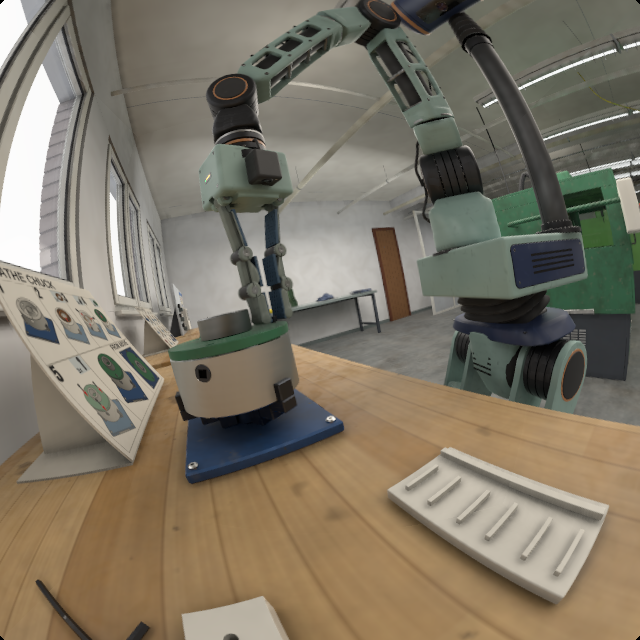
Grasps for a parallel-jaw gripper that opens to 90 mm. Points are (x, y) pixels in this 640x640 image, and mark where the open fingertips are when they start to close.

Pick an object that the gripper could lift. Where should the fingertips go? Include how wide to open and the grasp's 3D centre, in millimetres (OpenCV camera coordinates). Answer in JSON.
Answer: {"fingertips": [[443, 562], [529, 471]], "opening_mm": 83, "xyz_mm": [94, 104, 98]}

